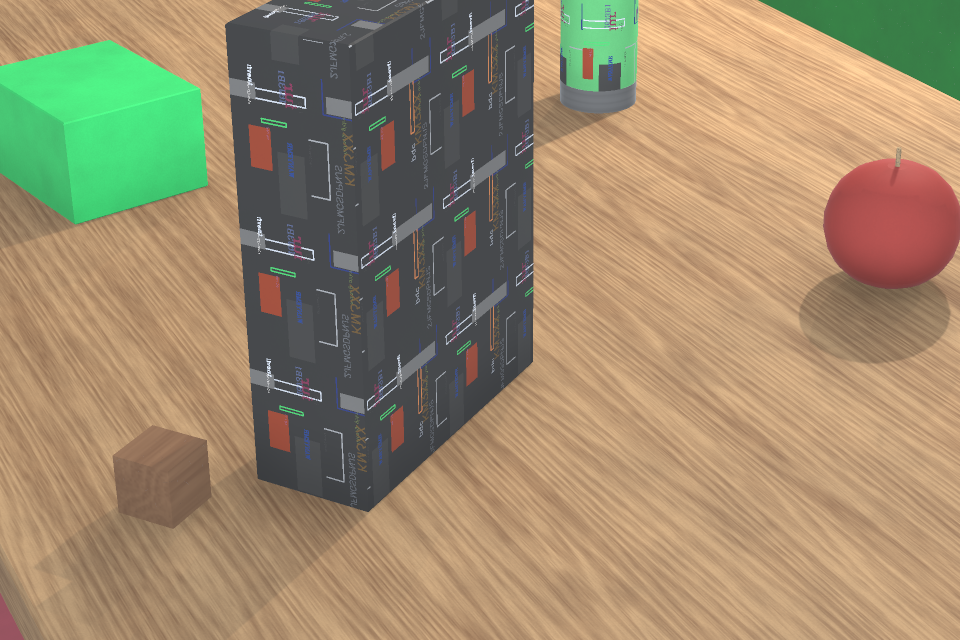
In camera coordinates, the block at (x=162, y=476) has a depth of 33.8 in.
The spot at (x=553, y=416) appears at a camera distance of 37.4 in.
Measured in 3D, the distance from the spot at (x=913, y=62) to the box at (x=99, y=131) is 35.0 in.
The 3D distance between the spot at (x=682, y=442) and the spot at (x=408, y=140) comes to 7.9 in.
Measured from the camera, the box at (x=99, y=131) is 44.7 in away.
